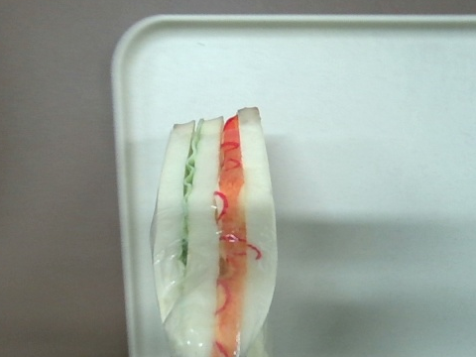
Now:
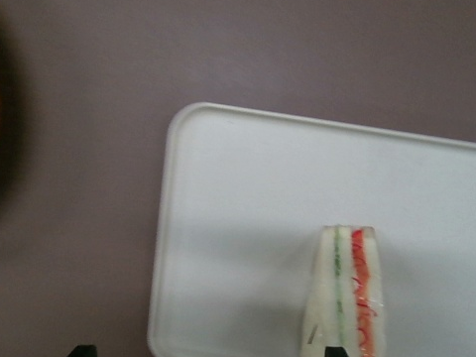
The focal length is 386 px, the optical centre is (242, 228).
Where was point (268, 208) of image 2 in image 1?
[272, 162]
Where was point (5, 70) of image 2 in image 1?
out of view
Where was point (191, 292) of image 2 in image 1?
hidden
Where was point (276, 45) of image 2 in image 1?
out of view
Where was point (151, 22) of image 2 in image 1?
out of view
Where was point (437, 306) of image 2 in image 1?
out of view
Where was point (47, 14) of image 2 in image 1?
out of view
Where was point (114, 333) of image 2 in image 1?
out of view
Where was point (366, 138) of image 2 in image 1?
[401, 36]
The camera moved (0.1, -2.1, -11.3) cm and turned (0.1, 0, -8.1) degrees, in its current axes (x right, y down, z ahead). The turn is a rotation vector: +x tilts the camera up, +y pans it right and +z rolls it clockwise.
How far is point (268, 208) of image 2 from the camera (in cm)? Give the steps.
Match in image 1: (272, 162)
Lens distortion: small
Corrected for the turn = (272, 162) rotated by (-0.1, 0, 8.1) degrees = (281, 168)
Disparity in y = 168 - 208 = -40 px
Pixels from centre = 168 - 228 = -60 px
Depth = (focal length * move down - pixels from centre * move ahead) / disparity = (386 * (-2.1) - (-60) * (-11.3)) / (-40) = (-810.6 - 678) / (-40) = -1488.6 / (-40) = 37.2 cm
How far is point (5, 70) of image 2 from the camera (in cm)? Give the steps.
Match in image 1: out of view, so can't triangulate
Depth ≈ 35.3 cm
